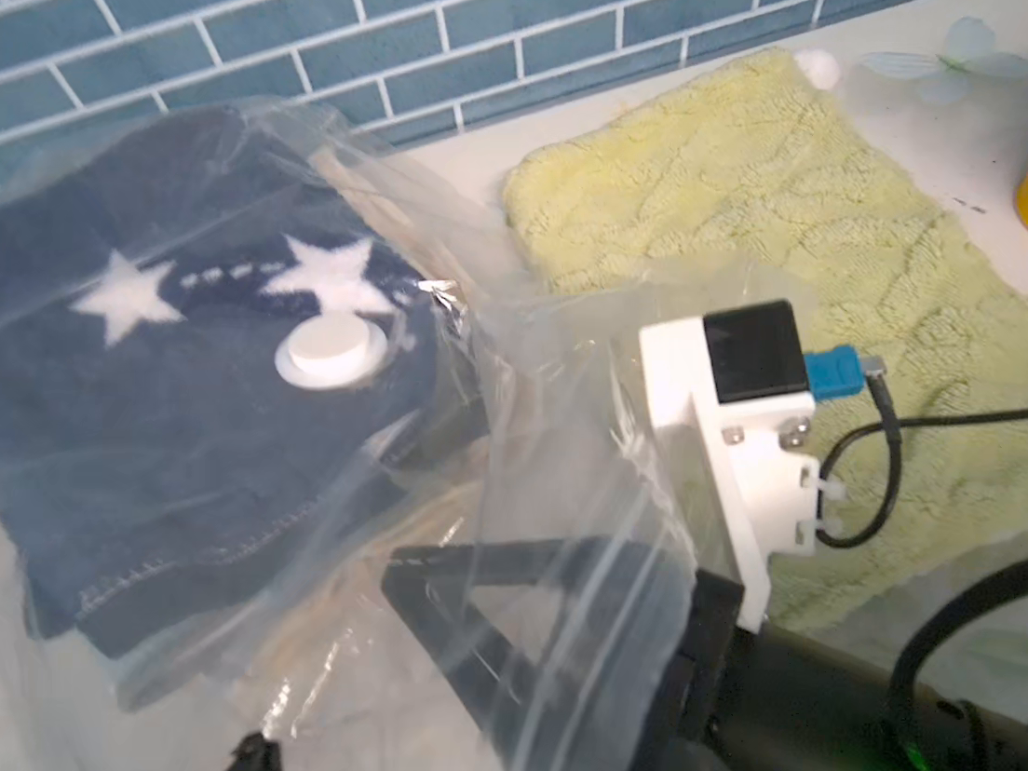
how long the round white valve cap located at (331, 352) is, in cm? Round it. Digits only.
5
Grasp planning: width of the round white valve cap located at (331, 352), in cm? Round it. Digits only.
4
